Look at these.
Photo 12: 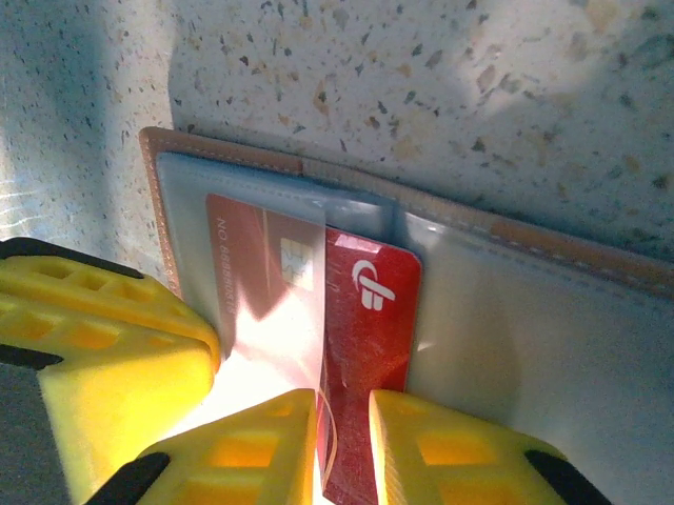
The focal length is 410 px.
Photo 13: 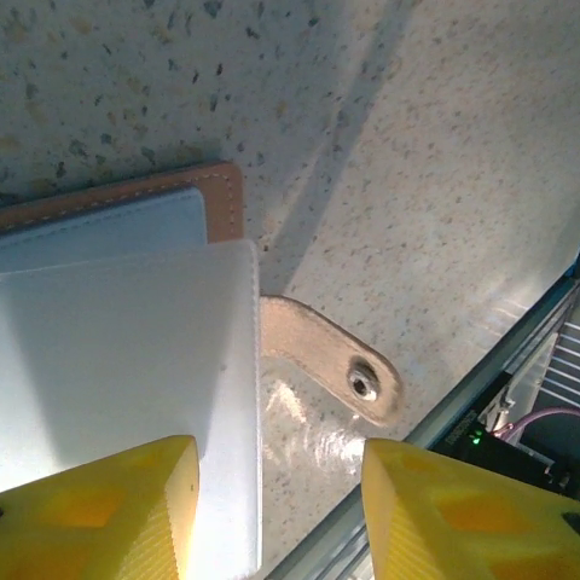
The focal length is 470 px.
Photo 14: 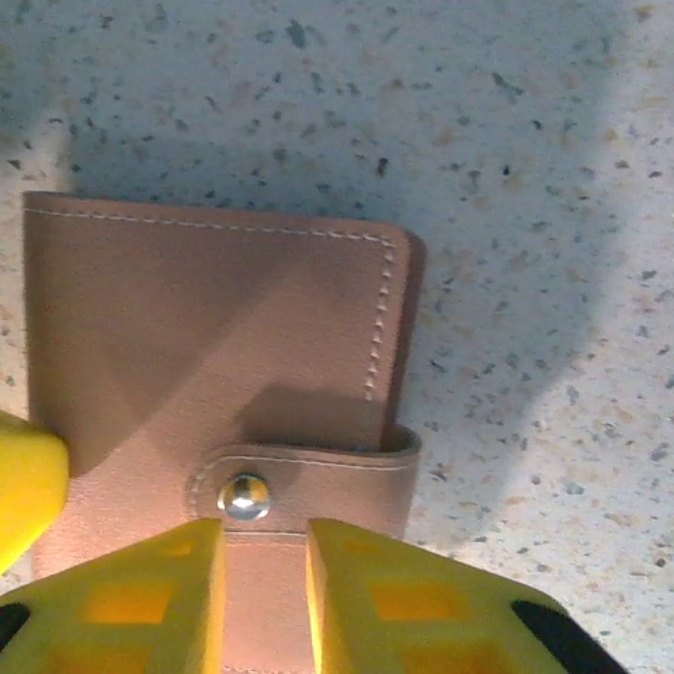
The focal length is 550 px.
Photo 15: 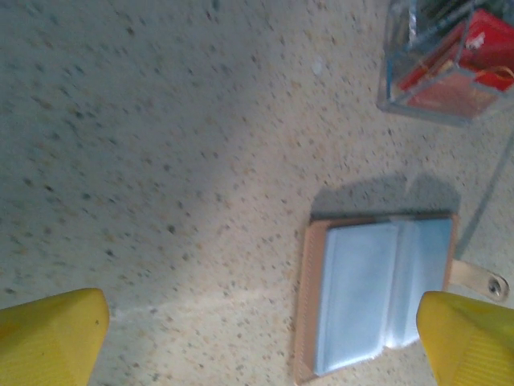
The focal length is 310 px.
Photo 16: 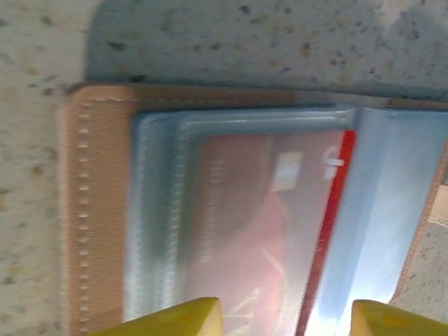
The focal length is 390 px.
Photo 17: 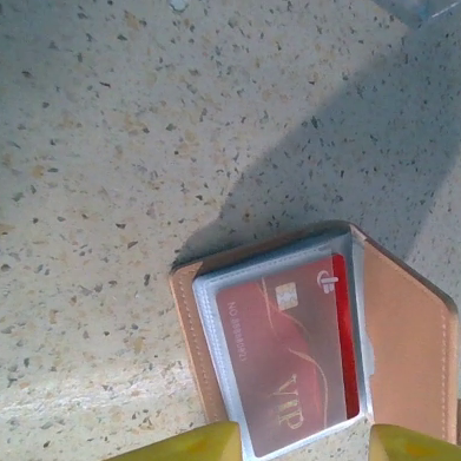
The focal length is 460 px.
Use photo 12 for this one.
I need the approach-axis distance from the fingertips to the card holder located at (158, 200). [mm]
44
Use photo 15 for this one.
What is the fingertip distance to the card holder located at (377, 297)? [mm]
148
